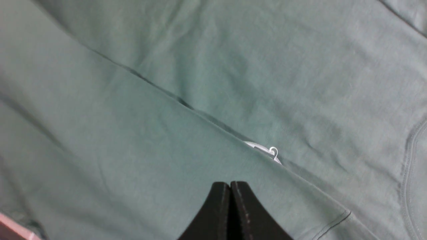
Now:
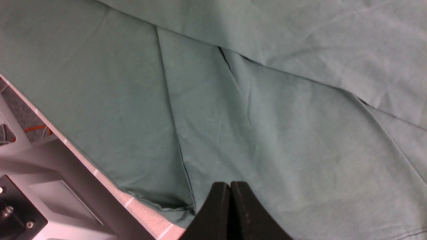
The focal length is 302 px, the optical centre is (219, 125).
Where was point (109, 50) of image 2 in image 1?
out of view
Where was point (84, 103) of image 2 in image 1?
out of view
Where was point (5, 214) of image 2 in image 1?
out of view
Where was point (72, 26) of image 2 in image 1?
out of view
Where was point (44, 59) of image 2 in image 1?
out of view
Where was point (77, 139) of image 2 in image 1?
out of view
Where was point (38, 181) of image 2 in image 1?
out of view
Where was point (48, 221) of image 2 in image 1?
out of view
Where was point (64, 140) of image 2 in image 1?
out of view
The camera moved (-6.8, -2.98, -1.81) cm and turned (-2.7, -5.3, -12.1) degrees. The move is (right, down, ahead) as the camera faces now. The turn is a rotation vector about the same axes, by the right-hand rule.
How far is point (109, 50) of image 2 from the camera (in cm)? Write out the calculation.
Same point in image 1: out of view, so can't triangulate
Depth ~ 32.5 cm
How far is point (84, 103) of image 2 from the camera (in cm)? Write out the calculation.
Same point in image 1: out of view, so can't triangulate
Depth ~ 32.2 cm
